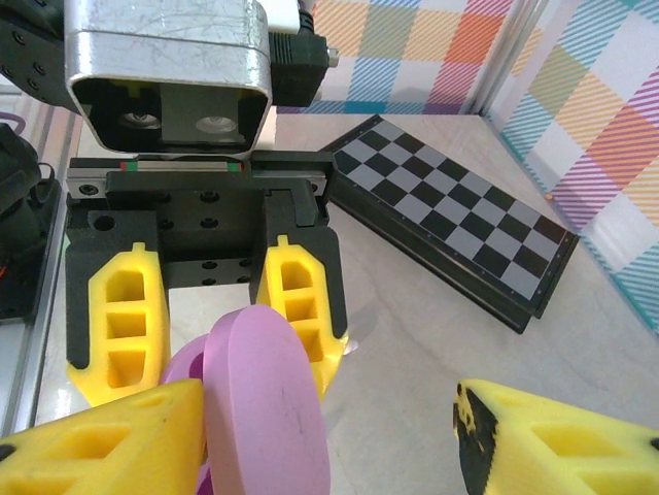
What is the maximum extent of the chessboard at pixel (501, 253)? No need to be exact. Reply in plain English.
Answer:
About 35 cm, I think.
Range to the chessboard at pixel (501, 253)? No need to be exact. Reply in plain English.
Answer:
I'd estimate 51 cm.
